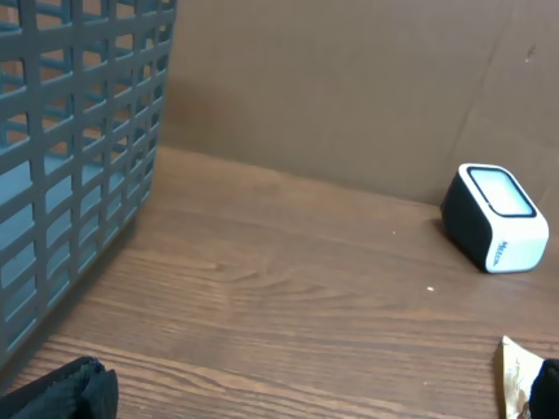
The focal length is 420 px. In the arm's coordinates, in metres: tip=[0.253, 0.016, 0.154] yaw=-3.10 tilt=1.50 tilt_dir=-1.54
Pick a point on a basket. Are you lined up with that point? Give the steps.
Basket: pixel (30, 78)
Spot straight below the gripper: below the image
Gap right in the image ≈ -0.126 m
Gap up in the image ≈ 0.121 m
Image right, in the arm's axes = (cos(yaw), sin(yaw)) = (cos(-3.10), sin(-3.10)) = (-0.999, -0.042)
Image up, in the arm's axes = (-sin(yaw), cos(yaw)) = (0.042, -0.999)
Move = gap right × image right + gap up × image up = -0.126 × (-0.999, -0.042) + 0.121 × (0.042, -0.999) = (0.131, -0.116) m
Goal = tip + move = (0.253, 0.016) + (0.131, -0.116) = (0.384, -0.100) m
Distance to move = √(0.131² + (-0.116)²) = 0.175 m
Lined up (within 0.02 m)? 0.175 ≥ 0.02, so no
